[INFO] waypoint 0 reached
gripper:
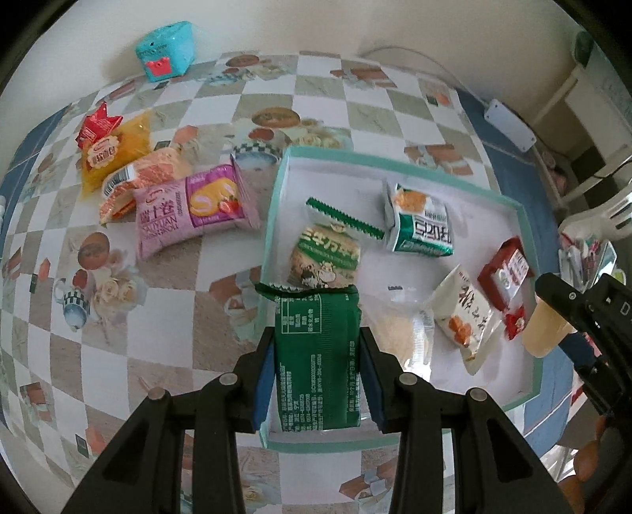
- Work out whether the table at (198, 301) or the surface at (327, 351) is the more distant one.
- The table at (198, 301)
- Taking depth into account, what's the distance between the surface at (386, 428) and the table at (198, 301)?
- 6.4 inches
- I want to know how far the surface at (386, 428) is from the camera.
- 2.4 inches
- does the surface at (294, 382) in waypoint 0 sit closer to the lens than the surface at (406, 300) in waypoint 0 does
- Yes
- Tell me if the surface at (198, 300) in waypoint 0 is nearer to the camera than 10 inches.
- Yes
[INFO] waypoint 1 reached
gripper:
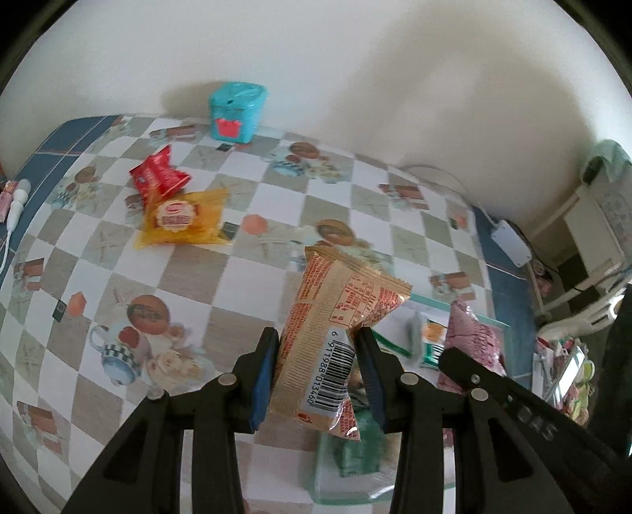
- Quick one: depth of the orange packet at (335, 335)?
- 4.0 inches
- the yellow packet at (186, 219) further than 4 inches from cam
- Yes
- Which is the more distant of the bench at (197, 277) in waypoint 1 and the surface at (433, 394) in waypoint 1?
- The bench at (197, 277) in waypoint 1
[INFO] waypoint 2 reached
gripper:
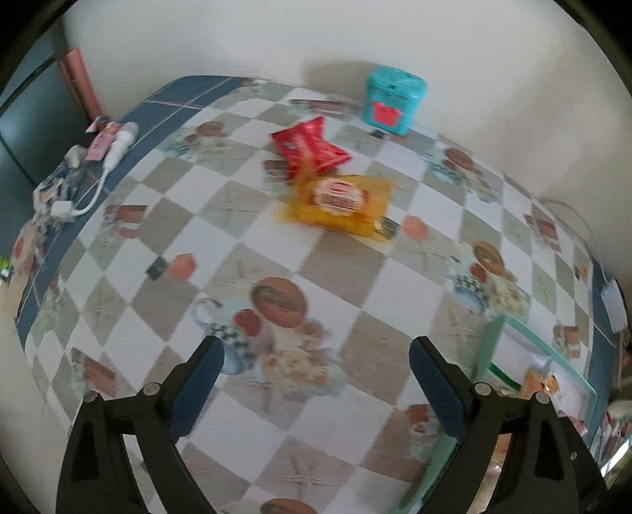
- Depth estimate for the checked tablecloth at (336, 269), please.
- 8.8 inches
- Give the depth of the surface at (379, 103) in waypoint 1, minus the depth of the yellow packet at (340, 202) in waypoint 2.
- 5.1 inches
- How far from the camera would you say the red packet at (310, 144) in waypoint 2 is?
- 9.4 inches
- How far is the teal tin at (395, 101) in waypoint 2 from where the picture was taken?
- 10.1 inches
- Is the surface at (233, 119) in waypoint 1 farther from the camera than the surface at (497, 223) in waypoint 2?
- Yes
